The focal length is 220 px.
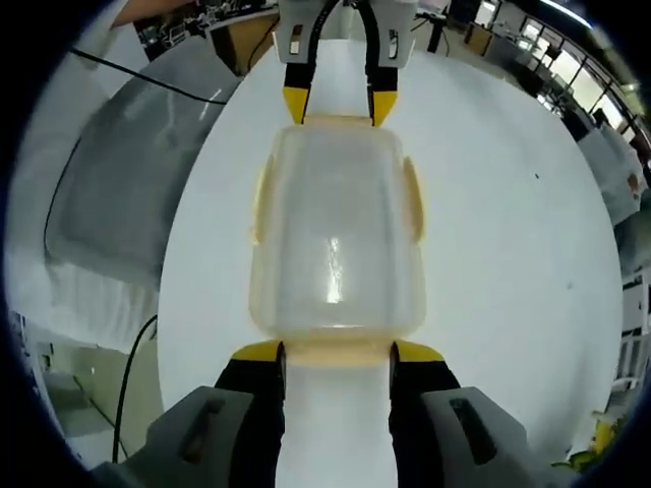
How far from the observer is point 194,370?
0.169 m

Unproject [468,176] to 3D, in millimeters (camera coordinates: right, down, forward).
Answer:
(186, -98, 243)

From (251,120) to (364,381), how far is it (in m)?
0.375

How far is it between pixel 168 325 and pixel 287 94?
267 millimetres

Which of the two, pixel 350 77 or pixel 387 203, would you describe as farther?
pixel 350 77

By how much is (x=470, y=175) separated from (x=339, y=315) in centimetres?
25.4

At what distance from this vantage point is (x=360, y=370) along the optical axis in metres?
0.175

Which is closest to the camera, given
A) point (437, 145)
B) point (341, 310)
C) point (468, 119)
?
point (341, 310)

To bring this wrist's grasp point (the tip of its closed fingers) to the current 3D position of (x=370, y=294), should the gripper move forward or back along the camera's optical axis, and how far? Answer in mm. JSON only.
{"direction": "forward", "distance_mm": 49}

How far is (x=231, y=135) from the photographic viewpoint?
268 millimetres

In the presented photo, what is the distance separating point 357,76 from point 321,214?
1.077ft

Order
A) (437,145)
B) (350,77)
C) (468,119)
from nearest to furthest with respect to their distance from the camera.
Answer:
1. (437,145)
2. (468,119)
3. (350,77)

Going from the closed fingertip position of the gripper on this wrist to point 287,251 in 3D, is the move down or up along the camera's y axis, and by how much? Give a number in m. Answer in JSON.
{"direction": "up", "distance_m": 0.051}

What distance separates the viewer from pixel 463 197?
0.232 metres

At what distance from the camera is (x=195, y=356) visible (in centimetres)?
17.4

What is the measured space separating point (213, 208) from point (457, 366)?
0.326 meters

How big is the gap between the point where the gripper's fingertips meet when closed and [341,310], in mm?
43

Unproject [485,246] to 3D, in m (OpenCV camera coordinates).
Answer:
(0.182, -0.001, 0.211)

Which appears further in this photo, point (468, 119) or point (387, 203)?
point (468, 119)

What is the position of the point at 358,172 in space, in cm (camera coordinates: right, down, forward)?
(2.7, -8.0, 21.9)

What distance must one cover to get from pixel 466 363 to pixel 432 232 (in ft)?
0.491

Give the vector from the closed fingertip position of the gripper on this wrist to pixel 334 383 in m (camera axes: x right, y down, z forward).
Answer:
(-0.010, 0.071, 0.043)

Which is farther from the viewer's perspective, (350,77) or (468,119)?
(350,77)

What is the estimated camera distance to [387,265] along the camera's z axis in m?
0.184

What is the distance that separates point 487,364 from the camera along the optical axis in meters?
0.168

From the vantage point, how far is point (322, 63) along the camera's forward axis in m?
0.345

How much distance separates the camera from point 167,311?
188 millimetres
